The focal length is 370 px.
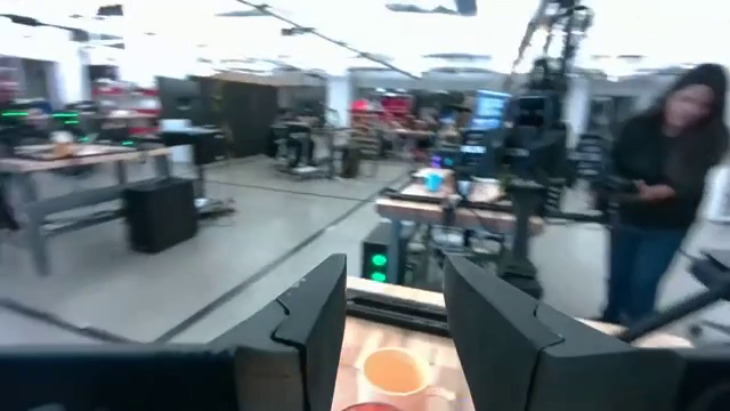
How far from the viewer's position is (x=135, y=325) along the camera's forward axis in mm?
2354

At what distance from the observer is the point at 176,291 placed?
9.233 ft

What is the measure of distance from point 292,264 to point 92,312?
148.5cm

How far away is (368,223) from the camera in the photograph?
178.53 inches

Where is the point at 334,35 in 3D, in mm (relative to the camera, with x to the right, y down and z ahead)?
(-476, -2512, 5358)

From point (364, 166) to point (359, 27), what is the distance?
6.624ft

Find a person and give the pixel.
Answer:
[655, 217]

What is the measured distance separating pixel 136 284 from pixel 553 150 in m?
3.229

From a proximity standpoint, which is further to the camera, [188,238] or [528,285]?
[188,238]

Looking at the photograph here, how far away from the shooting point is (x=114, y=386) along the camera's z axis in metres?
0.035

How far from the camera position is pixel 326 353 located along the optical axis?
0.249ft

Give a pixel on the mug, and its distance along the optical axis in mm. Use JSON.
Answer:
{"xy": [395, 371], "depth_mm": 484}

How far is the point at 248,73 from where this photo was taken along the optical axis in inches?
216.98

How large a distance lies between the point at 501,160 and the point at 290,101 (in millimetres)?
5617

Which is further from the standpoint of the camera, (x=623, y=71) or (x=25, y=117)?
(x=623, y=71)

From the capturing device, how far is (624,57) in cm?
425.7

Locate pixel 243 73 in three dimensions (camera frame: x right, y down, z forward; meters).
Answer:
(-1.857, -2.021, 5.512)

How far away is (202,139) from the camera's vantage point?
4355 millimetres
